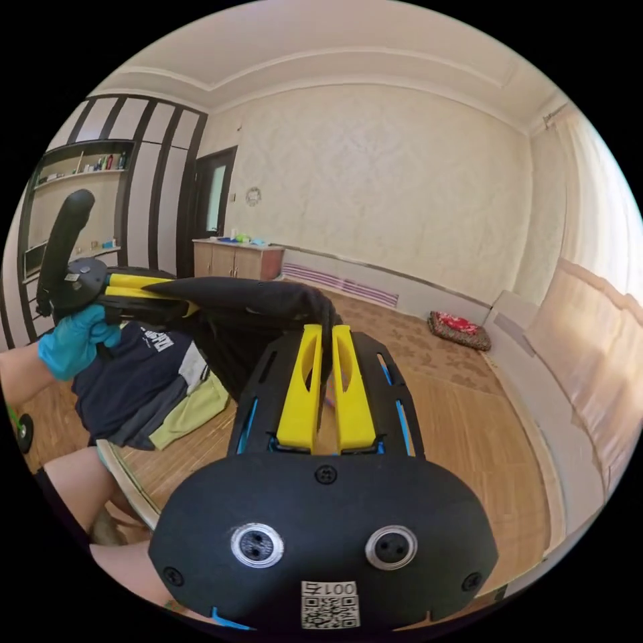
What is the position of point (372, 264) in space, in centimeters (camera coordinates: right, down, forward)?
(46.5, -59.2, 169.6)

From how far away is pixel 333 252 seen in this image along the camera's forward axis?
5.817 ft

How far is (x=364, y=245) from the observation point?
5.446ft

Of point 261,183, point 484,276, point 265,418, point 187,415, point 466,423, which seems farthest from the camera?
point 261,183

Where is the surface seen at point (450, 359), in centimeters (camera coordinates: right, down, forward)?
(83.4, 21.2, 106.1)

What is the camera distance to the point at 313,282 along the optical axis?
1.925m

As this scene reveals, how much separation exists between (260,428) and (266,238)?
2.250m

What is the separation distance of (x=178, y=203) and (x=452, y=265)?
12.176ft

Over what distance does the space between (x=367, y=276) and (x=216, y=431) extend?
5.569ft

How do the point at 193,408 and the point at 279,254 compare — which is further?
the point at 279,254

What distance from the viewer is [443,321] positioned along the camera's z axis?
1.415 metres

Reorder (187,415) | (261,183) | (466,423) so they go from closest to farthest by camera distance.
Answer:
(187,415)
(466,423)
(261,183)

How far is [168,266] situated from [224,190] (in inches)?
57.05

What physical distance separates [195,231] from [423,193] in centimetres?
316.4

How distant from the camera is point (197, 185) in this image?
80.39 inches

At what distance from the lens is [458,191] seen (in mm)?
1164

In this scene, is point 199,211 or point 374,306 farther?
point 199,211

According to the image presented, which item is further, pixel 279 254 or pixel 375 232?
pixel 279 254

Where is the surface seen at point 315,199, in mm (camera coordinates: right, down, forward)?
(-81, -1275, 1626)

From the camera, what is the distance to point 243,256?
1.672 m

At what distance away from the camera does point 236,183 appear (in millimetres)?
1812

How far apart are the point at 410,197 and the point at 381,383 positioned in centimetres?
190.3

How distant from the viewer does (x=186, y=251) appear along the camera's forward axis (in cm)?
243.0
